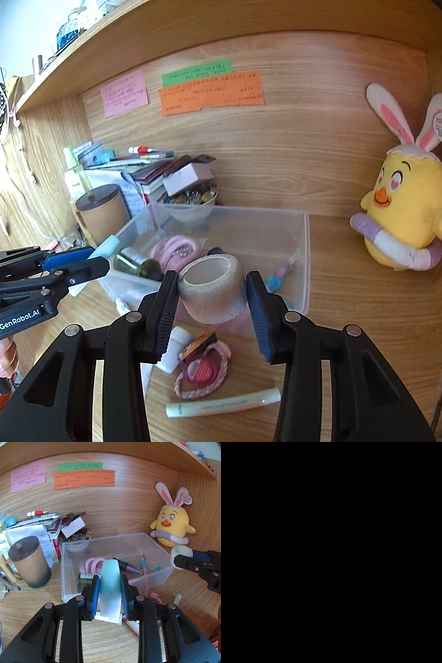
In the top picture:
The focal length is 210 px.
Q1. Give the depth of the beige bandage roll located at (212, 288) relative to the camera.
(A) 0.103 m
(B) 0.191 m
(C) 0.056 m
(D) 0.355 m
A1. A

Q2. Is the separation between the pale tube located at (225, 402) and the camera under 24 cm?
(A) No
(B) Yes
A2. B

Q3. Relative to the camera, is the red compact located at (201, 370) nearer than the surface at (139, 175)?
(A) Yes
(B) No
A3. A

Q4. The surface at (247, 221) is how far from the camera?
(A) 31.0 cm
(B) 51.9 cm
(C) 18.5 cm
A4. A

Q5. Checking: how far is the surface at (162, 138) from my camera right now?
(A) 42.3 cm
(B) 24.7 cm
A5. A

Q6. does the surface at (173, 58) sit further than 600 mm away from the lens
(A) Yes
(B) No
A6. B

